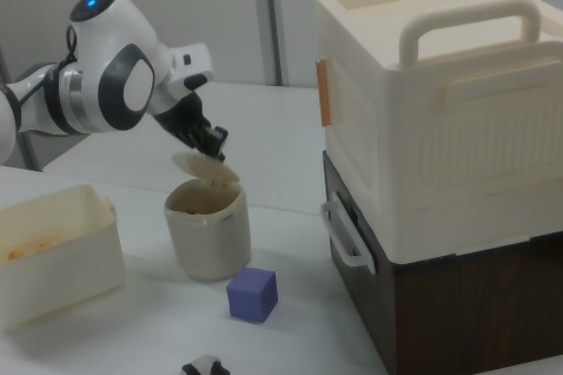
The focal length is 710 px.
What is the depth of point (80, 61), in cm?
91.3
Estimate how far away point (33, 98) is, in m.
0.940
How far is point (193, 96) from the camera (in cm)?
106.7
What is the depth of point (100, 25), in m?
0.903
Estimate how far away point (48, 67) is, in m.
0.959
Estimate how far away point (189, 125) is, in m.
1.078
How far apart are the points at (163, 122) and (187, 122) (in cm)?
3.7
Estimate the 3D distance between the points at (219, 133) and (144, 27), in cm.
21.1
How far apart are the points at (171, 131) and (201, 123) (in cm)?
4.8
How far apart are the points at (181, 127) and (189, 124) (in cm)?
1.2
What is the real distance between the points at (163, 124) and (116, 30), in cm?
19.2
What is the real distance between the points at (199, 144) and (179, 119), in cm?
7.9
